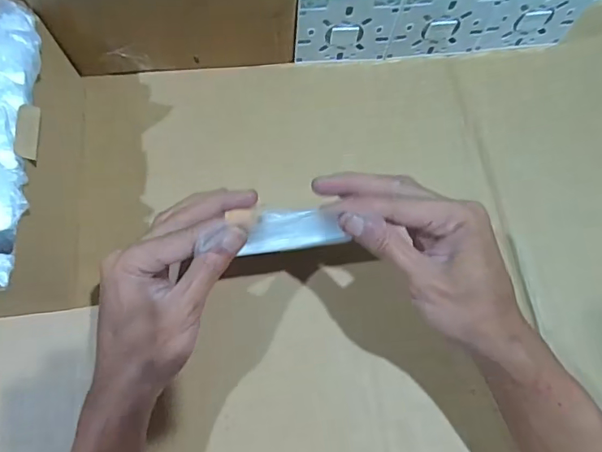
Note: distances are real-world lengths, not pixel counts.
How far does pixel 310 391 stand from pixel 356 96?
0.267m

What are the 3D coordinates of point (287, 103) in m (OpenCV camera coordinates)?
(-0.014, -0.117, 0.446)

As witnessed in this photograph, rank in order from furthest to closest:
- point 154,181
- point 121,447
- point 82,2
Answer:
point 154,181 → point 82,2 → point 121,447

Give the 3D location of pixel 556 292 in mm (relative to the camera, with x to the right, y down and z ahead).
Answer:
(207, 53, 396)

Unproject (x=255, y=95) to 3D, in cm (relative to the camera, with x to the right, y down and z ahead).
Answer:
(-4.4, -12.5, 44.5)

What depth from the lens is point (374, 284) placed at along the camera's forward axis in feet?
1.272

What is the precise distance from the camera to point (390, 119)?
439 mm

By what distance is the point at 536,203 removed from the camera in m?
0.424

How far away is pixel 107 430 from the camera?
0.270 m

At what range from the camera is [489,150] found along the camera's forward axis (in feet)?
1.429

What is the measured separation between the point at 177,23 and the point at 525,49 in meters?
0.333

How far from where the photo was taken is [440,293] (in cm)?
28.2

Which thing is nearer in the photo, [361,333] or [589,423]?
[589,423]

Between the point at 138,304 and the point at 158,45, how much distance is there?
9.84 inches

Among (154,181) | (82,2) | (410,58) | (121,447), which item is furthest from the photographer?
(410,58)

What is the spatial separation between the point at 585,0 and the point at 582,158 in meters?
0.137

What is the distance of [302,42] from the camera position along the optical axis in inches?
16.73

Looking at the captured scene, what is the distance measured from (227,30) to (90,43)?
0.120 metres

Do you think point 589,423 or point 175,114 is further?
point 175,114

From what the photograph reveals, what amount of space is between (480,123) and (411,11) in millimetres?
122

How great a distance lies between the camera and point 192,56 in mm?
428

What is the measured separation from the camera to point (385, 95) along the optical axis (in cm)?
44.8

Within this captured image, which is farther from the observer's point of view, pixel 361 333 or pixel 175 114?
pixel 175 114
